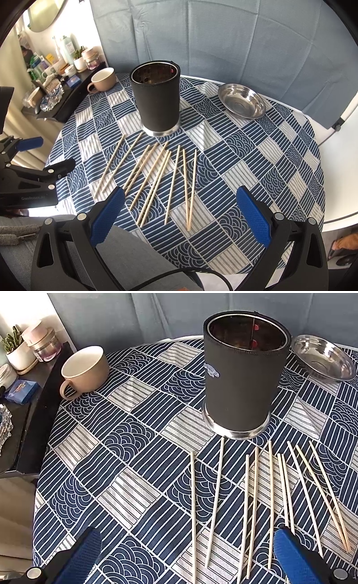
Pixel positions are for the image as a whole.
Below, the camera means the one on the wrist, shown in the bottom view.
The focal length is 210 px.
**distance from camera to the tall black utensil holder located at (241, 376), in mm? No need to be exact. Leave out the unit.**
230

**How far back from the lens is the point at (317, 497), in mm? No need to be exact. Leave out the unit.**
262

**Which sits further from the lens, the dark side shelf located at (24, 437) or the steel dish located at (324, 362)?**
steel dish

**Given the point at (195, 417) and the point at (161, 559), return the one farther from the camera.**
point at (195, 417)

